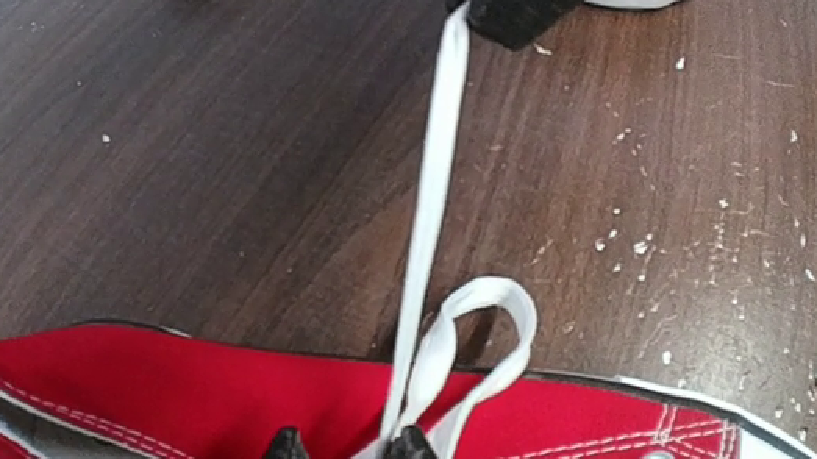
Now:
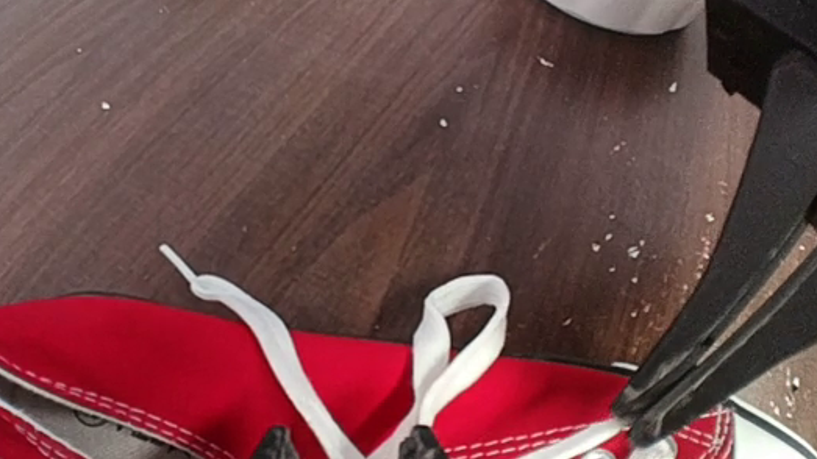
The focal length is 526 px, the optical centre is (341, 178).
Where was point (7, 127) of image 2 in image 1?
[15, 167]
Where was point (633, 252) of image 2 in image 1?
[640, 248]
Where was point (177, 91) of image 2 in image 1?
[172, 117]
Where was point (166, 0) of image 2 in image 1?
[159, 24]
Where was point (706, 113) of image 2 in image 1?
[718, 87]
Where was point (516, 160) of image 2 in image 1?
[513, 159]
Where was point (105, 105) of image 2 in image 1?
[105, 138]
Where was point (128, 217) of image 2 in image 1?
[132, 250]
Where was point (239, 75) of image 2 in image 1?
[232, 96]
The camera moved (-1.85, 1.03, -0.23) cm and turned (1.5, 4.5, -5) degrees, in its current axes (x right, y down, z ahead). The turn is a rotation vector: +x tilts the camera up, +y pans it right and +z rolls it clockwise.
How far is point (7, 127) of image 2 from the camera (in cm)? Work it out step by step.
Same point in image 1: (15, 167)
Lens distortion: too large to triangulate
Depth ≈ 22.2 cm
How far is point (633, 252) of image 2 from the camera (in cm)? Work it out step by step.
Same point in image 1: (640, 248)
Lens distortion: too large to triangulate
Depth ≈ 17.2 cm
